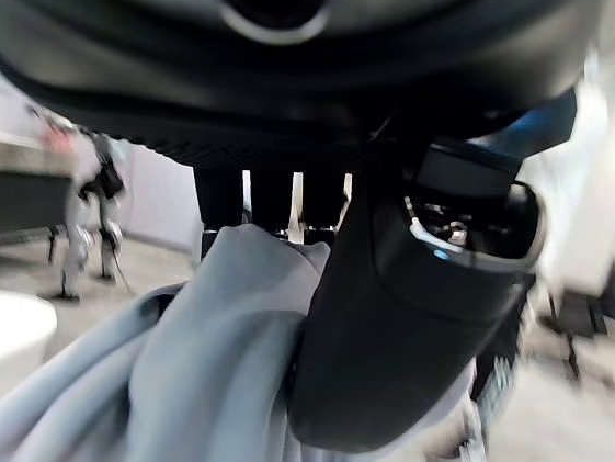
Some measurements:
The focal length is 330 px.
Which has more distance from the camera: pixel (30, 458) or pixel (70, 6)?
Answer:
pixel (30, 458)
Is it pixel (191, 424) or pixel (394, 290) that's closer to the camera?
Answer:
pixel (394, 290)
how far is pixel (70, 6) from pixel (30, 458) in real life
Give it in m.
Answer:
0.10
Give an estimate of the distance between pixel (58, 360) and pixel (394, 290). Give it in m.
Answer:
0.09
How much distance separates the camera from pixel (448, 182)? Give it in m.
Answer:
0.06
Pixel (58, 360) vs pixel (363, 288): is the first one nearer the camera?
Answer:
no
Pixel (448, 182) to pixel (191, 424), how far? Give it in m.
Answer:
0.08
